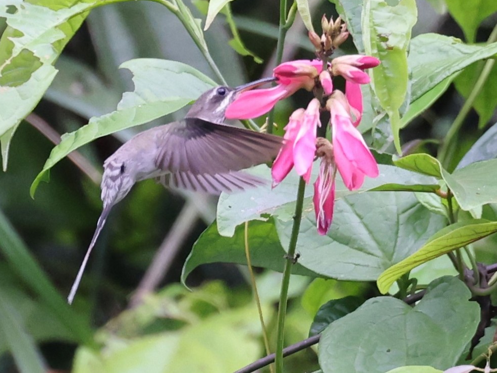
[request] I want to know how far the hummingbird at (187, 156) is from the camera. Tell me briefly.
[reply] 50.9 centimetres or so.
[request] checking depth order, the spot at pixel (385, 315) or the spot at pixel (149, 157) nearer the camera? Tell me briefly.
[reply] The spot at pixel (385, 315) is in front.
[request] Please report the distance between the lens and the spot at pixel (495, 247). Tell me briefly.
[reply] Roughly 52.0 centimetres from the viewpoint.
